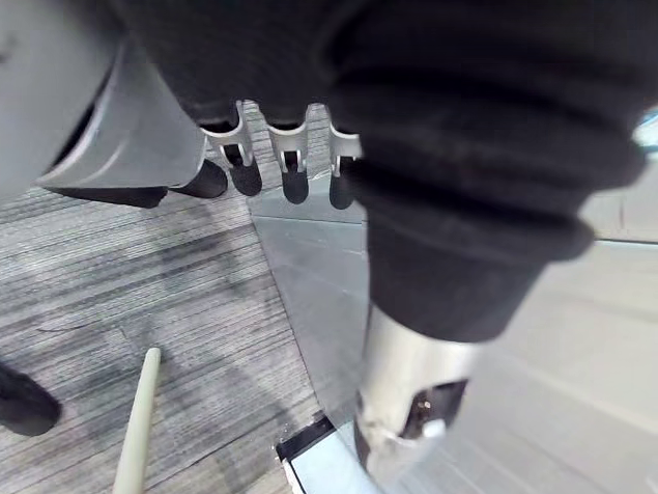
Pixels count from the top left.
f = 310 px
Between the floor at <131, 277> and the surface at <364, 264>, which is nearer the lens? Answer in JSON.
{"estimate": "surface at <364, 264>"}
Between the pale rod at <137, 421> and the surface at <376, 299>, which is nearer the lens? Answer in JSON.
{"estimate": "surface at <376, 299>"}
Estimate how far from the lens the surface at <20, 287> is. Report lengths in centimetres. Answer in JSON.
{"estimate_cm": 46.9}
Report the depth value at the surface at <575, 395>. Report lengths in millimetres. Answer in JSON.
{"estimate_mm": 113}
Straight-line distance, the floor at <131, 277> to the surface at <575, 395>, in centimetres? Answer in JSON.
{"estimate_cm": 59.0}
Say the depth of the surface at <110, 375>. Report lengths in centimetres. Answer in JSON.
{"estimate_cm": 51.9}
